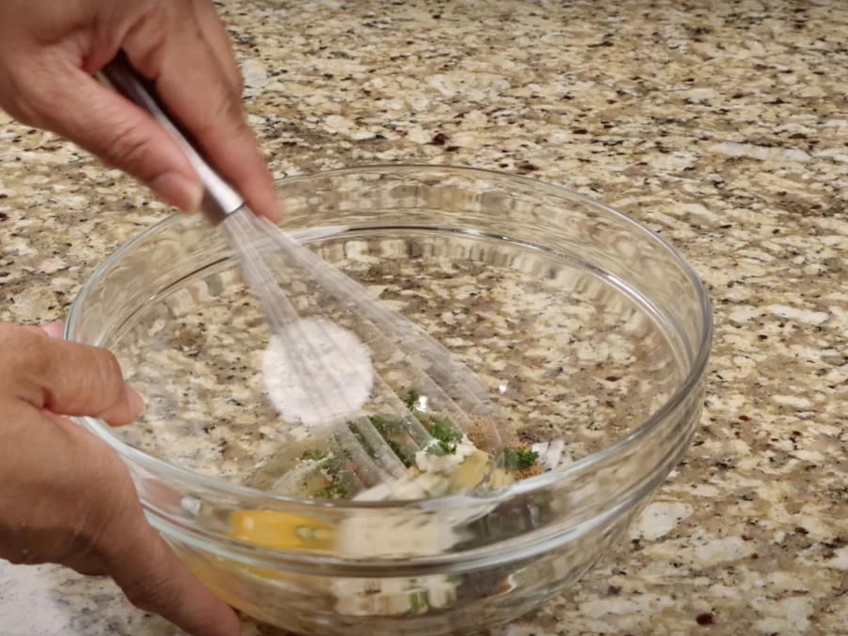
Query: Which has the larger distance to the camera, the metal whisk @ x=330, y=346 or the bowl rim?
1: the bowl rim 2: the metal whisk
Result: 2
Query: Let me check the distance from the metal whisk @ x=330, y=346 to the whisk handle @ x=156, y=108.
1: 0.028 metres 2: 0.138 metres 3: 0.047 metres 4: 0.081 metres
Result: 2
Query: How far away does the whisk handle sit from the point where this was shot?
1: 0.392 metres 2: 1.047 metres 3: 0.240 metres 4: 0.640 metres
Result: 4
